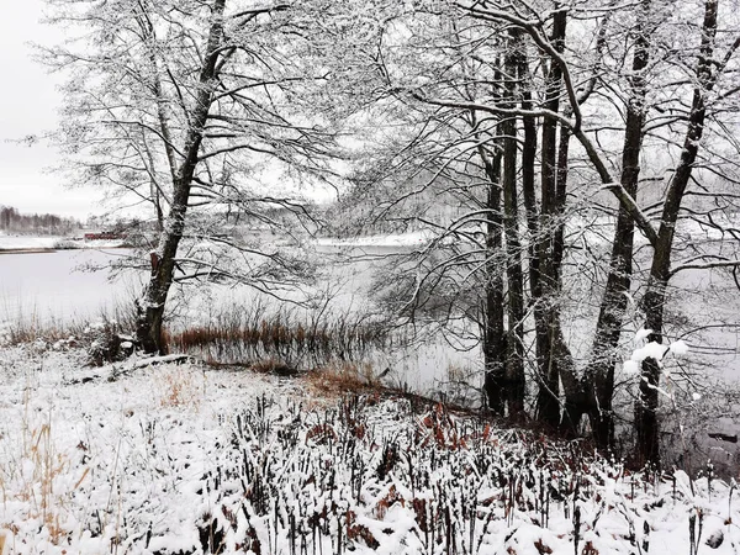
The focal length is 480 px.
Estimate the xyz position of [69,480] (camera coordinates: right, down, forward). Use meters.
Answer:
(-2.10, 1.42, 3.36)

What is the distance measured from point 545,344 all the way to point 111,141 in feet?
29.9

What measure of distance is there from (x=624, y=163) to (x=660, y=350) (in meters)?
6.75

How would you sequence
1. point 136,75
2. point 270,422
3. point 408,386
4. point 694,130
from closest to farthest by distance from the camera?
point 270,422 < point 694,130 < point 136,75 < point 408,386

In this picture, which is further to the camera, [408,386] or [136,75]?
[408,386]

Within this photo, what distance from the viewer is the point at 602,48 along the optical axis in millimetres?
6340

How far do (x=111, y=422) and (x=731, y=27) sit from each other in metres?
8.71

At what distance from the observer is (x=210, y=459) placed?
401 cm

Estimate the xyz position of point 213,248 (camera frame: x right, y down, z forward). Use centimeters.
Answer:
(-341, -63, 1048)

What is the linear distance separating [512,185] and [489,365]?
366 centimetres

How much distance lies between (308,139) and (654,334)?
668cm

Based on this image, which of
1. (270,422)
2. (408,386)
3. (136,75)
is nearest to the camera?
(270,422)

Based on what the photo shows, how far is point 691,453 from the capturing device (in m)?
7.13

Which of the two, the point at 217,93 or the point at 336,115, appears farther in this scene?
the point at 217,93

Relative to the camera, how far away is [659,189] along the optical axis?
9.16 metres

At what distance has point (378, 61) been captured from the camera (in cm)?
577

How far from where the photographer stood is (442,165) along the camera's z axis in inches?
353

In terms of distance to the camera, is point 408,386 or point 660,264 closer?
point 660,264

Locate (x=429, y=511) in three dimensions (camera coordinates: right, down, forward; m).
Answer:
(0.37, 1.43, 2.95)

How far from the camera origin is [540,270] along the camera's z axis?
26.7 ft

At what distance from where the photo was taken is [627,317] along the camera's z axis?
654cm

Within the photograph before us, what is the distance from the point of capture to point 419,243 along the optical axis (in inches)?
389

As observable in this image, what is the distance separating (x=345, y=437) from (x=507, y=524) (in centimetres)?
203
